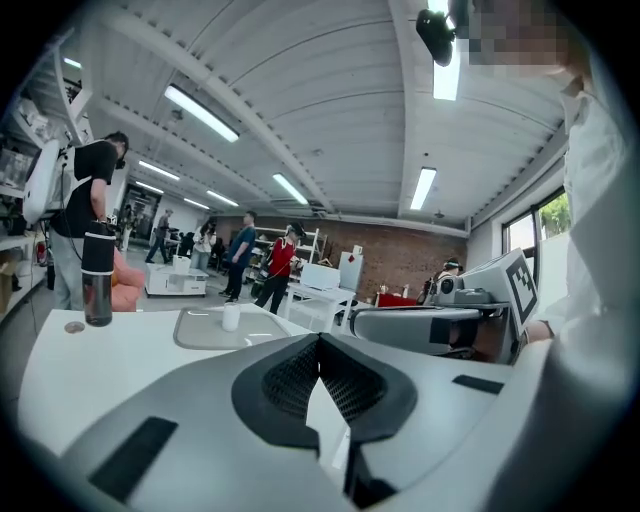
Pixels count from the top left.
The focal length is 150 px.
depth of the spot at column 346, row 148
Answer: As far as I can tell, the spot at column 346, row 148 is 2.10 meters from the camera.
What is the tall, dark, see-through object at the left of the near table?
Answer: It is a drink bottle.
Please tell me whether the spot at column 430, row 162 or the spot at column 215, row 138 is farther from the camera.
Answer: When the spot at column 430, row 162 and the spot at column 215, row 138 are compared by camera distance, the farther is the spot at column 215, row 138.
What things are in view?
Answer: In view are a gripper, a dark bottle, a small white cup on a tray, white tables, several people, ceiling lights and a brick wall.
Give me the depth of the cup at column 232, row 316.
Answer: As far as I can tell, the cup at column 232, row 316 is 0.43 meters from the camera.
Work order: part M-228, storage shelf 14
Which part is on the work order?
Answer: The part on the work order is M-228.
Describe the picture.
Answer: A fisheye view over a gripper shows a busy workshop with people standing among white tables, a brick wall and long ceiling lights.
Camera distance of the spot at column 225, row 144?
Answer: Along the camera's viewing axis, the spot at column 225, row 144 is 2.31 meters out.
